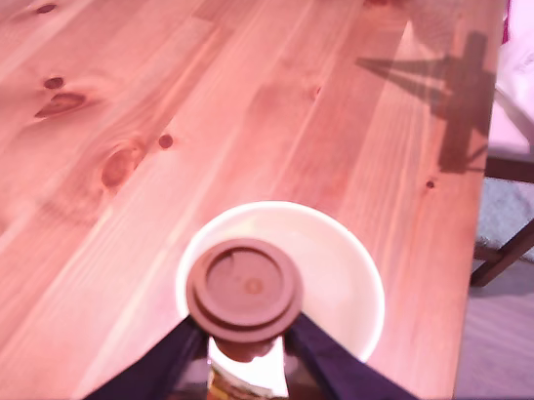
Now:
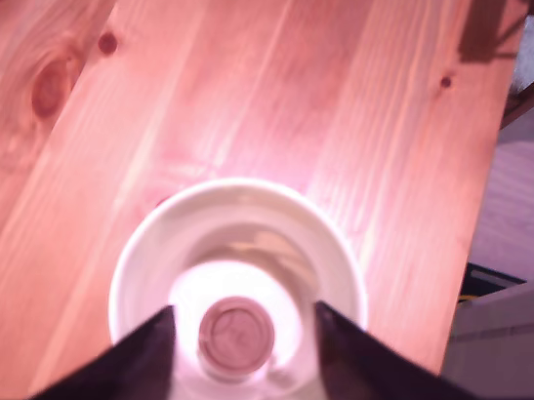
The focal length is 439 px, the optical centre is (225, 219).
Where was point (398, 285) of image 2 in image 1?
[407, 336]
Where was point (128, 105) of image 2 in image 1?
[178, 183]
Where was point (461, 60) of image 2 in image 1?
[441, 171]
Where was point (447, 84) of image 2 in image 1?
[431, 186]
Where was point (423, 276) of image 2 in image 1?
[427, 330]
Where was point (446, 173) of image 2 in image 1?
[438, 249]
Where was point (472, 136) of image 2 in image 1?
[455, 223]
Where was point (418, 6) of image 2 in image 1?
[403, 133]
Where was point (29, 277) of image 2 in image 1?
[79, 307]
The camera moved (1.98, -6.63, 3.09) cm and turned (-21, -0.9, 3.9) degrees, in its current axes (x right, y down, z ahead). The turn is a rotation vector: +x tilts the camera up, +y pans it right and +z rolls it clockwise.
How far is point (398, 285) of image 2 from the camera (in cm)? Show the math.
Same point in image 1: (407, 336)
Lens distortion: small
With the camera's turn undone = (407, 336) rotated by (21, 0.9, -3.9) degrees = (413, 160)
Disparity in y = 160 - 285 = -125 px
Pixels from centre = 160 - 219 = -59 px
Depth = (focal length * move down - pixels from centre * move ahead) / disparity = (439 * (-6.63) - (-59) * 3.09) / (-125) = (-2910.57 - (-182.31)) / (-125) = -2728.26 / (-125) = 21.8 cm
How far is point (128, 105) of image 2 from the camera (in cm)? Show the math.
Same point in image 1: (178, 183)
Lens distortion: small
With the camera's turn undone = (178, 183) rotated by (21, 0.9, -3.9) degrees = (172, 12)
Disparity in y = 12 - 105 = -93 px
Pixels from centre = 12 - 219 = -207 px
Depth = (focal length * move down - pixels from centre * move ahead) / disparity = (439 * (-6.63) - (-207) * 3.09) / (-93) = (-2910.57 - (-639.63)) / (-93) = -2270.94 / (-93) = 24.4 cm
